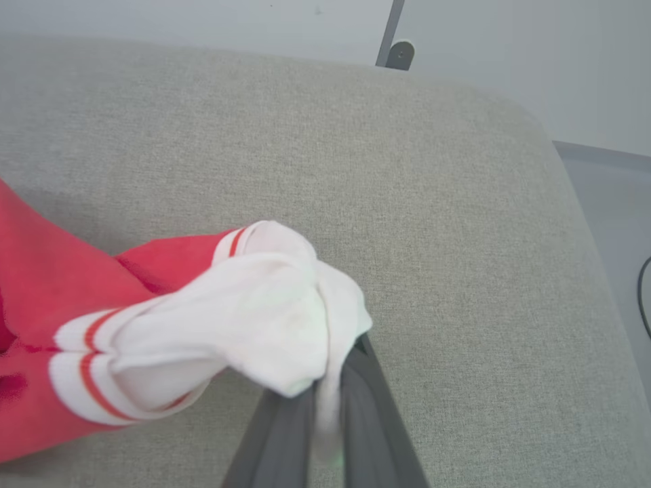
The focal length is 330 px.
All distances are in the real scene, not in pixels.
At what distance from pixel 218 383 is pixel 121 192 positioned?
14.5cm

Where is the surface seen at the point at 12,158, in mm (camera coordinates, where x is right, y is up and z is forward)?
(-221, 60, 228)

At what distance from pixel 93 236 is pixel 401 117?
0.274 meters

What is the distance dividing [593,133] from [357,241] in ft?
2.651

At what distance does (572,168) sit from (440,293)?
0.920m

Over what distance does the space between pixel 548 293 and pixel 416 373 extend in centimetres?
13.5

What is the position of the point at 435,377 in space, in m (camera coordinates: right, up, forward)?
(0.071, -0.086, 0.218)

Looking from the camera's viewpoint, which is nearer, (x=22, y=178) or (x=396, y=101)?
(x=22, y=178)

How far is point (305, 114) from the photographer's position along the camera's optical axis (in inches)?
11.76

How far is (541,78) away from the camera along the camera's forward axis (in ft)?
2.030

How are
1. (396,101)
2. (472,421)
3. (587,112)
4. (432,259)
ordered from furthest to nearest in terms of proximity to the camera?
(587,112), (396,101), (432,259), (472,421)

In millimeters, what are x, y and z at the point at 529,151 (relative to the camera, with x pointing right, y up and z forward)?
(208, 94, 340)

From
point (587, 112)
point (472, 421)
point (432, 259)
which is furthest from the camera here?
point (587, 112)

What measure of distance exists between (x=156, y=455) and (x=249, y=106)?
0.260 metres

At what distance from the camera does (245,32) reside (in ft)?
1.603

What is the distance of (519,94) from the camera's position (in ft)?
2.124

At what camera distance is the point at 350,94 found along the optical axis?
12.82 inches

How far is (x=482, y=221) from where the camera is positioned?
28.1 cm

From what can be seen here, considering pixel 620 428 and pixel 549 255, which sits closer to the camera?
pixel 620 428

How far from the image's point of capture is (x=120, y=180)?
233mm

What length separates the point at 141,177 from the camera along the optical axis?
237 millimetres

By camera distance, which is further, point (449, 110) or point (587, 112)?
point (587, 112)

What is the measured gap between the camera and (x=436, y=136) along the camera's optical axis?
31.8 cm
